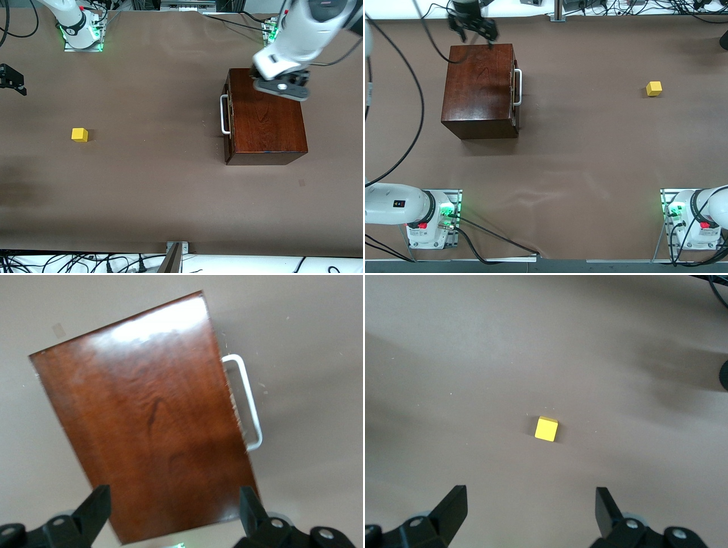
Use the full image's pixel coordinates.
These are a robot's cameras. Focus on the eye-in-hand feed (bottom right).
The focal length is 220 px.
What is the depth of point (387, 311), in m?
0.584
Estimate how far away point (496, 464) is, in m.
0.624
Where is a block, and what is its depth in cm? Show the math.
Location: (547, 429)
Edges: (543, 440), (549, 418)
Size in pixels = √((549 - 543)² + (440 - 418)²) = 23 px
Actual size ≈ 5.6 cm
Distance = focal length × actual size / size in pixels = 220 × 5.6 / 23 = 53.6 cm
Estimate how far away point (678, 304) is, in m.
0.543
